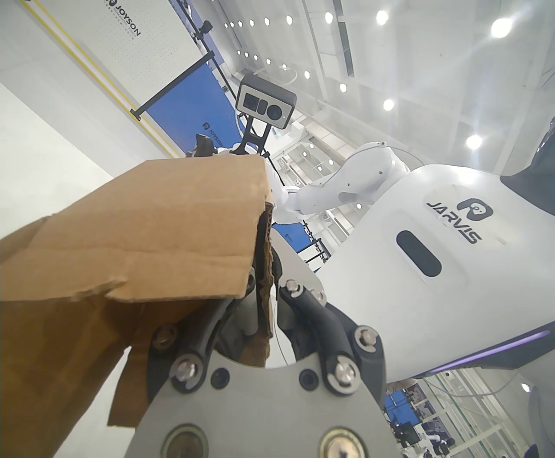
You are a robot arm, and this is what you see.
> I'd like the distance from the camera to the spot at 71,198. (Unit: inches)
14.7 in.
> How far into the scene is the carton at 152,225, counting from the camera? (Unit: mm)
77 mm.
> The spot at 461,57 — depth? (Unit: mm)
2880 mm.
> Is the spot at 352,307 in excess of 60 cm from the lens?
No.
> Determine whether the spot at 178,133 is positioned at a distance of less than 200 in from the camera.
Yes.
